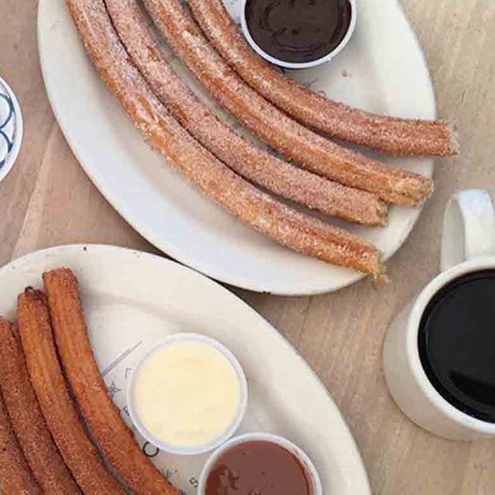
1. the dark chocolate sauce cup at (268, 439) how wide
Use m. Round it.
roughly 0.06 meters
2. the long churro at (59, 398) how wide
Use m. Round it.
roughly 0.02 meters
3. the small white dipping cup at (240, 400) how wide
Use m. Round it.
roughly 0.07 meters
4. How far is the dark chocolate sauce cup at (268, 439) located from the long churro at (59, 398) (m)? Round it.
It comes to 0.12 meters.
